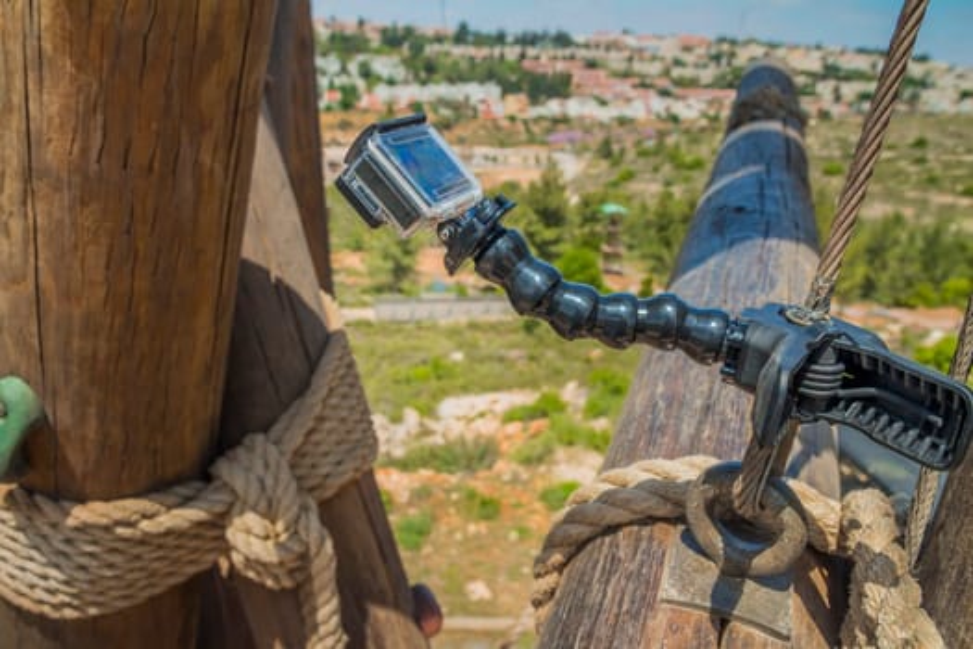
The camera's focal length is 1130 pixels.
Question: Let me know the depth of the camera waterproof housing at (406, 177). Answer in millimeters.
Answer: 637

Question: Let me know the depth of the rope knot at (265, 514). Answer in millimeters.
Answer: 698

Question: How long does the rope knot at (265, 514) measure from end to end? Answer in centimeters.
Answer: 9.5

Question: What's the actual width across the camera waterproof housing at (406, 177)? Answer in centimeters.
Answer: 8.0

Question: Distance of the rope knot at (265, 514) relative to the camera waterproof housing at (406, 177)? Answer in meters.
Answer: 0.228

